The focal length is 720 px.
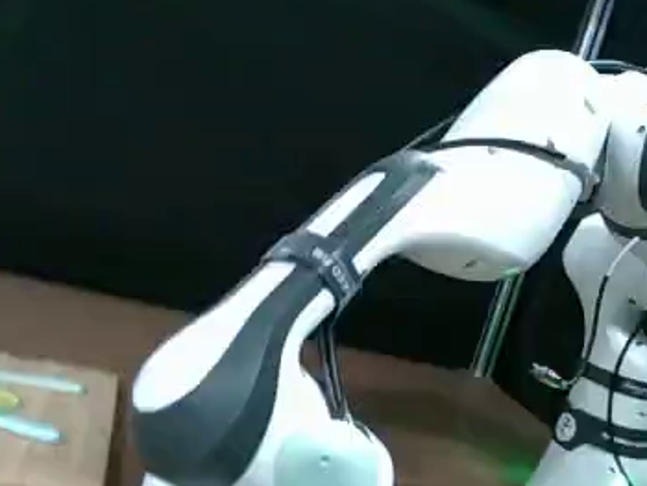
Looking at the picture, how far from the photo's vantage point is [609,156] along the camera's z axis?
58.8 cm

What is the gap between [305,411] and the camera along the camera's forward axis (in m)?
0.405

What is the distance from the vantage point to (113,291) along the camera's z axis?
1351mm

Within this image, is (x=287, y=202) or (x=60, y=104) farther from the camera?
(x=287, y=202)

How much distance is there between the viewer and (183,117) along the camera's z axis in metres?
1.321

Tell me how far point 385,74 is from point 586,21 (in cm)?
43.4

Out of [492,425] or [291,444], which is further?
[492,425]

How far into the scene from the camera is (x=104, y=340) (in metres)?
1.088

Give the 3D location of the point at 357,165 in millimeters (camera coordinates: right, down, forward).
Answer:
(68, -147, 1401)

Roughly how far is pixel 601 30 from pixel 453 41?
1.021ft

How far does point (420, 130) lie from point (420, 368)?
0.479 meters

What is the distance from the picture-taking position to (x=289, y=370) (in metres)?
0.402

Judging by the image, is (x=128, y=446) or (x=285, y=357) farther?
(x=128, y=446)

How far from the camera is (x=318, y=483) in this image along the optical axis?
13.9 centimetres

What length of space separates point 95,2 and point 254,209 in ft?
1.438

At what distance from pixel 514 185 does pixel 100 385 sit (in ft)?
1.967

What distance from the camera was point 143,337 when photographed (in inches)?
45.73

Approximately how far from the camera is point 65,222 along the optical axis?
131.7cm

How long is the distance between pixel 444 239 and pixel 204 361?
0.589ft

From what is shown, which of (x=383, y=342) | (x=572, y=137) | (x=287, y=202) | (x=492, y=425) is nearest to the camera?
(x=572, y=137)

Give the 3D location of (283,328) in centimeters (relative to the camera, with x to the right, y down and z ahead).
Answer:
(-2.2, 4.9, 40.7)

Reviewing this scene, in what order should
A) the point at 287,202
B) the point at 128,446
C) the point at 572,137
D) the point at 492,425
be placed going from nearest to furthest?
the point at 572,137
the point at 128,446
the point at 492,425
the point at 287,202

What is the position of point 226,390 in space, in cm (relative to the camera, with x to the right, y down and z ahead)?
(-5.2, 8.0, 38.2)
